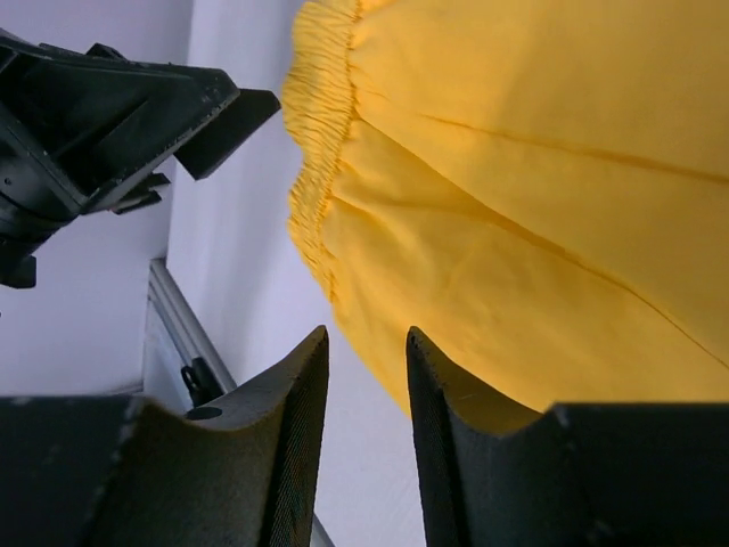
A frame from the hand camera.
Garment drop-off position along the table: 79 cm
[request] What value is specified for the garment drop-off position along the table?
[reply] 79 cm
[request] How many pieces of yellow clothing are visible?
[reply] One
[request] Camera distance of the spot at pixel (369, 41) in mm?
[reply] around 277 millimeters
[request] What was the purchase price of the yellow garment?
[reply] The photo cannot show its price.
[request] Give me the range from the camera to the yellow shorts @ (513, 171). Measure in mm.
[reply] around 208 millimeters
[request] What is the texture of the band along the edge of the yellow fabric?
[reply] Gathered and ruffled
